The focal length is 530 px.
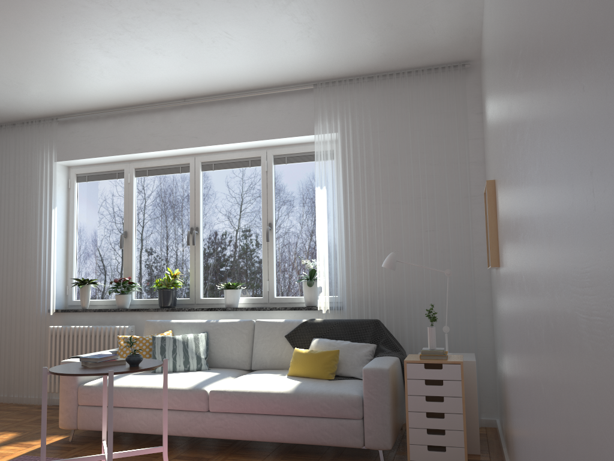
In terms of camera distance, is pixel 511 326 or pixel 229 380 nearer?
pixel 511 326

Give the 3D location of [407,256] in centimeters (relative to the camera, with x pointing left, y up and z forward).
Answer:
(-82, -14, 432)

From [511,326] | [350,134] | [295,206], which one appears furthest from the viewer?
[295,206]

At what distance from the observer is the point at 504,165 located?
247 cm

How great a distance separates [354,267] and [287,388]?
4.29ft

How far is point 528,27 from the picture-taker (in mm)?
1476

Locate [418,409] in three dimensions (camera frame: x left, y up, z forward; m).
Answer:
(-0.67, -1.03, 3.21)

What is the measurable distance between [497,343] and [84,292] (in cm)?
386

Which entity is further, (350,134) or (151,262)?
(151,262)

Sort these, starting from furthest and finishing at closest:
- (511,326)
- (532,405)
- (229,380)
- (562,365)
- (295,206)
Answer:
(295,206) → (229,380) → (511,326) → (532,405) → (562,365)

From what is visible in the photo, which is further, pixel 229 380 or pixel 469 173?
pixel 469 173

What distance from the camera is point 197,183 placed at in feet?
17.2

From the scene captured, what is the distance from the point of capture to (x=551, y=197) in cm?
123

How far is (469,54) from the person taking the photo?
4.21m

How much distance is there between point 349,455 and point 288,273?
1.89 metres

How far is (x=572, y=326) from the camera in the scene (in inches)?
41.5

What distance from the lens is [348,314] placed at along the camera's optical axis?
4436 mm

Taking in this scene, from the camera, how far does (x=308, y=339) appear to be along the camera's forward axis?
4170 millimetres

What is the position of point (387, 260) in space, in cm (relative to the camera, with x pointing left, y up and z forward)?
(-59, -15, 391)

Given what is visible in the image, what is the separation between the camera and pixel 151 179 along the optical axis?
17.9 feet

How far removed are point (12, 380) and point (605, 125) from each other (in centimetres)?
593

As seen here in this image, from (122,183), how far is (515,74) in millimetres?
4544

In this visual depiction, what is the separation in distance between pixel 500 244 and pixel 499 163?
18.8 inches
